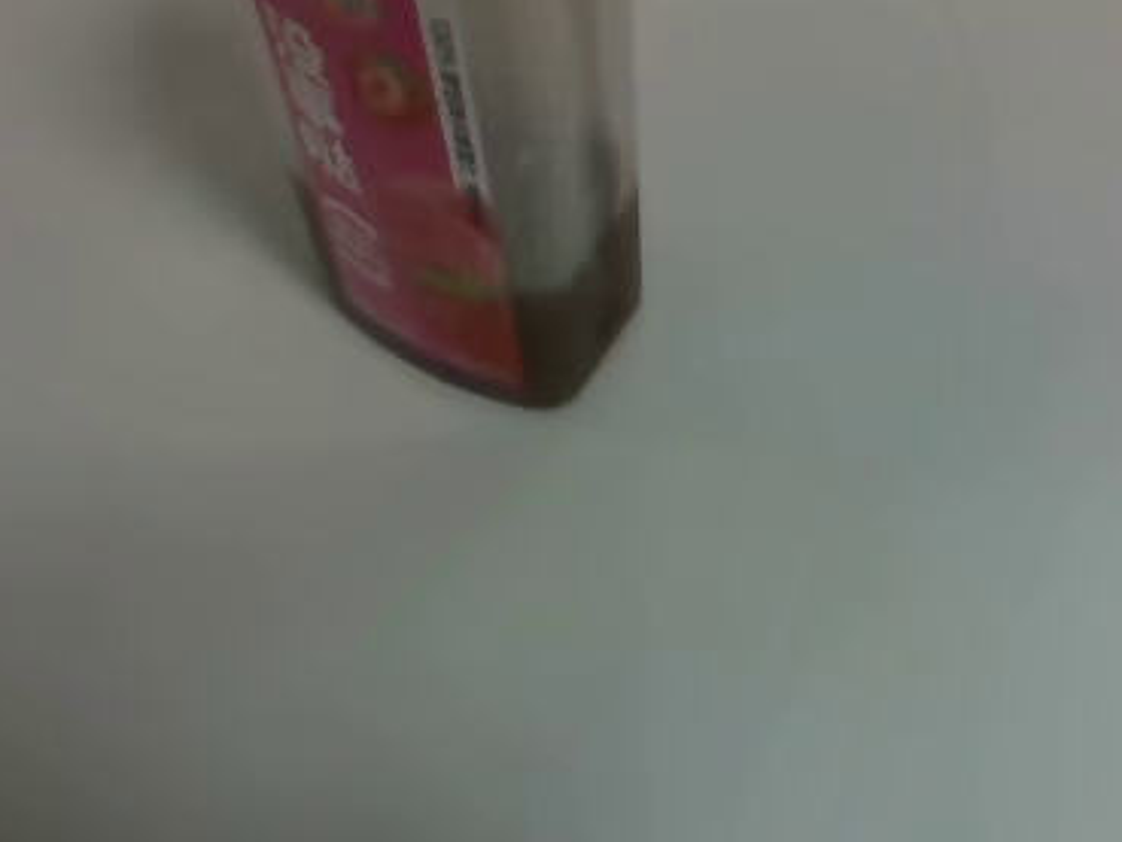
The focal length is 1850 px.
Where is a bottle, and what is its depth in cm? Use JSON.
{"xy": [436, 10], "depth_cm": 24.3}
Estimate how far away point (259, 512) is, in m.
0.317
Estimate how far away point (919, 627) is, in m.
0.312
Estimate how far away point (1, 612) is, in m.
0.305
